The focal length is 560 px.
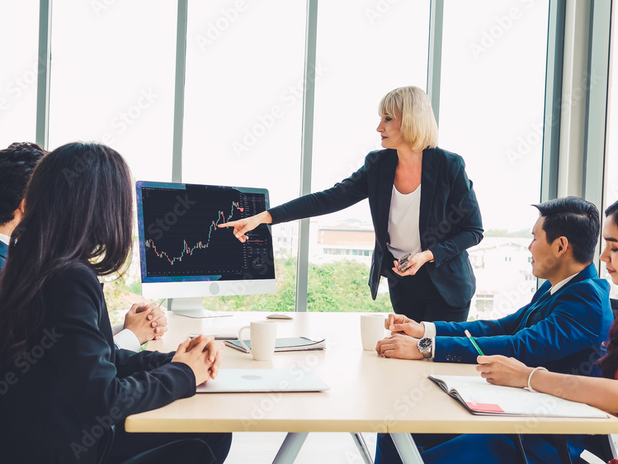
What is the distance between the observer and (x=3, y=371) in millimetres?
1075

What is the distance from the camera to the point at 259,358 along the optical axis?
144cm

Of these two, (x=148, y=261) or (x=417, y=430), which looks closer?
(x=417, y=430)

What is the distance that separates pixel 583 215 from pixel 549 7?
284 centimetres

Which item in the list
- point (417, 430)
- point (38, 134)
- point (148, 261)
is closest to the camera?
point (417, 430)

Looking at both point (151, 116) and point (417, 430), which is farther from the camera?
point (151, 116)

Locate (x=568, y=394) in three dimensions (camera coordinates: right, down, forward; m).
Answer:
(0.54, 0.34, 1.15)

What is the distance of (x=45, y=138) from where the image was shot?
11.6ft

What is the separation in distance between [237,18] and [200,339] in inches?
114

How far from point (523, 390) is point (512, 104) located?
3.02 metres

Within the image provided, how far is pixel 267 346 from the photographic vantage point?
1.43m

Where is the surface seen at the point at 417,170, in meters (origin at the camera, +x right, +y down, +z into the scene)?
(0.47, -0.26, 2.39)

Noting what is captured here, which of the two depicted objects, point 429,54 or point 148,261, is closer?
point 148,261

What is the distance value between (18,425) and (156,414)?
0.27 m

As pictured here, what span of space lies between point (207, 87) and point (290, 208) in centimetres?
155

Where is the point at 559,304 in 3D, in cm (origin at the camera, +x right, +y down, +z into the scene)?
(67, 19, 146)

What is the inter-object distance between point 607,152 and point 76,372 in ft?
11.5

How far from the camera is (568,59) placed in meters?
3.71

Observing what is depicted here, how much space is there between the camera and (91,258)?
45.8 inches

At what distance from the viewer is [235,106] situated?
3574 millimetres

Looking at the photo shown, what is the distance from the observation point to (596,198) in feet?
11.6

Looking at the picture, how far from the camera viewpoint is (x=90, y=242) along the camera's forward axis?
3.75 ft

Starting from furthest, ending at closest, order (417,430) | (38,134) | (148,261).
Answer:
(38,134), (148,261), (417,430)
